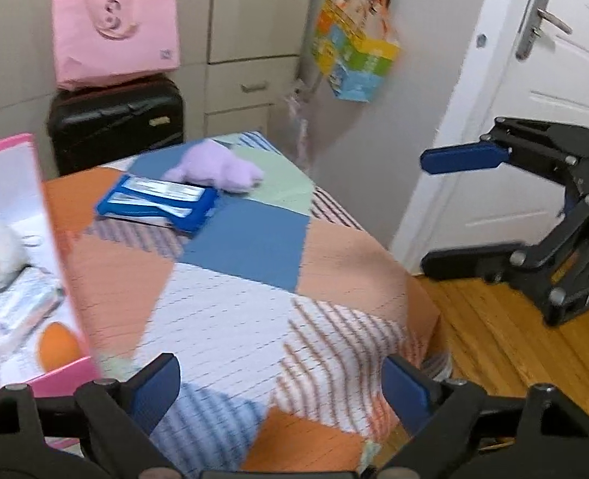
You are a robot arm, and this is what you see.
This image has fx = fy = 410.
### What's the 3D distance the pink tote bag near (114,33) to the black suitcase near (114,120)?
Approximately 22.4 cm.

### Which is further into the scene, the purple plush near (218,166) or the point at (581,22)?
The point at (581,22).

### Find the real distance, not the image one, between the white door near (545,65) and the purple plush near (218,166).
Approximately 92.4 cm.

